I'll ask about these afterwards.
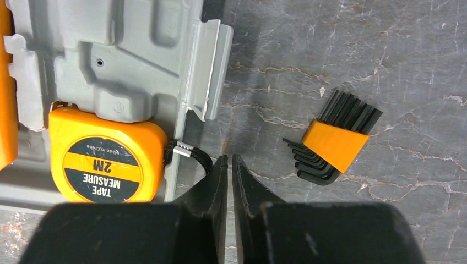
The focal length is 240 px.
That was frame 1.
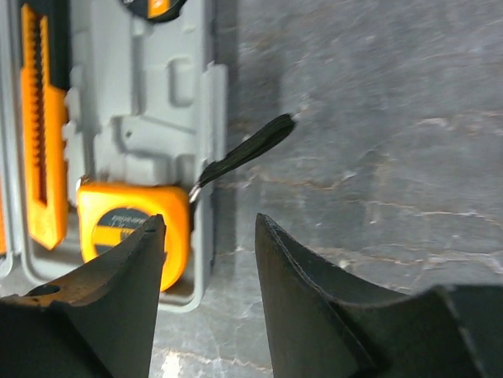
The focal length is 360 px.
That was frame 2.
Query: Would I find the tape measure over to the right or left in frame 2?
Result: Left
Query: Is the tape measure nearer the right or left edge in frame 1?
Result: Left
